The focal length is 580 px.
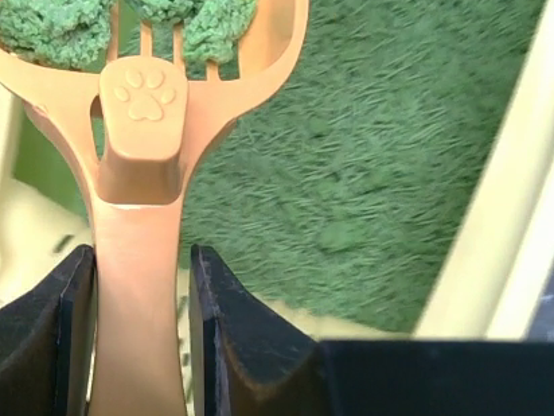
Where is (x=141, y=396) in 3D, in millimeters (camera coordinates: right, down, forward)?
(-27, 38, 116)

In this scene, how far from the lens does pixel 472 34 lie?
13.41 inches

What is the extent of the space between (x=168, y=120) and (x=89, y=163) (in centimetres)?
2.4

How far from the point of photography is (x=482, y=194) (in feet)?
0.721

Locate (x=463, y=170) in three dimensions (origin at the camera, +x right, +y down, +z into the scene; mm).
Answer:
(94, -20, 323)

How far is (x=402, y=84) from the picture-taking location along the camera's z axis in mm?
342

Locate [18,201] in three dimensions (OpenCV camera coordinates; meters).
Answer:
(-0.137, -0.003, 0.291)

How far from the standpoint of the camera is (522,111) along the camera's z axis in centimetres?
21.2

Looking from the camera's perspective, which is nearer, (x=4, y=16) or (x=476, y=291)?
(x=4, y=16)

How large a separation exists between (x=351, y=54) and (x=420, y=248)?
0.384 feet

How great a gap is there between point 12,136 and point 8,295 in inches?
3.22

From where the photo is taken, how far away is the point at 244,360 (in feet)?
0.248

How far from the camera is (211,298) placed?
4.11 inches

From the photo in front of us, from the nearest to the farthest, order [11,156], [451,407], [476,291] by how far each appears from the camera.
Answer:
[451,407], [476,291], [11,156]

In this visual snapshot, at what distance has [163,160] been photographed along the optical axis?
0.118 meters

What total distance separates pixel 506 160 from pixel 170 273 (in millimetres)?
138

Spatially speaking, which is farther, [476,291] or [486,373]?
[476,291]

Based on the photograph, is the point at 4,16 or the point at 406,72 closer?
the point at 4,16

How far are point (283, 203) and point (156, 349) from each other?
0.225 metres

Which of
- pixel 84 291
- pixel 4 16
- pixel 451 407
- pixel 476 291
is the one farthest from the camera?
pixel 476 291

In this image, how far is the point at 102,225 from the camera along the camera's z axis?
12.7 centimetres

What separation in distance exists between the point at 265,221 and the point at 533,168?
159 millimetres

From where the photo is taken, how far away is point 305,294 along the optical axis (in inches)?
13.05
